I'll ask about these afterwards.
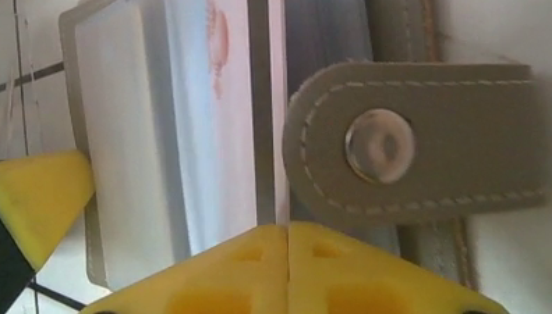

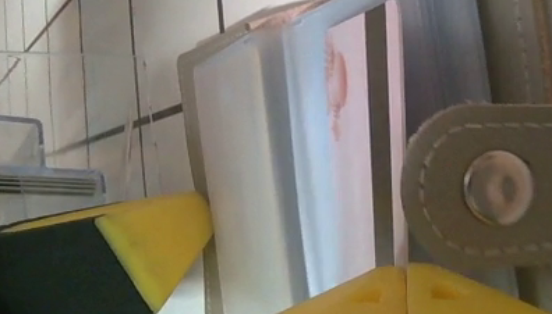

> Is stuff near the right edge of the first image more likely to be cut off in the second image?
Yes.
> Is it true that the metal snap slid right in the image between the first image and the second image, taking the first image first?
Yes.
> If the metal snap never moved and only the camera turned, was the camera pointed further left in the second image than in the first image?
Yes.
